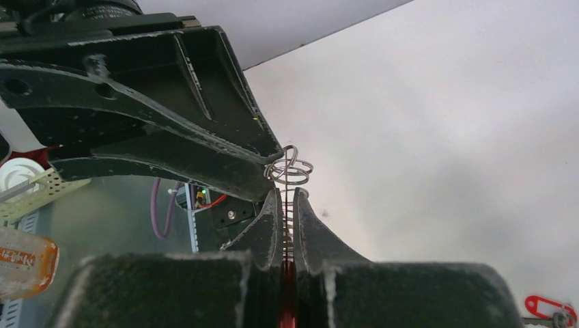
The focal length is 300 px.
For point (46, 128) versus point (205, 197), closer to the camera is point (46, 128).
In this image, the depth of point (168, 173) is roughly 6 inches.
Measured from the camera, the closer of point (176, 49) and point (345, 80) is point (176, 49).
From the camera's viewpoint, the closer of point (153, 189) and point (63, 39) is point (63, 39).
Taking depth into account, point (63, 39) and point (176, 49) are 2 inches apart.
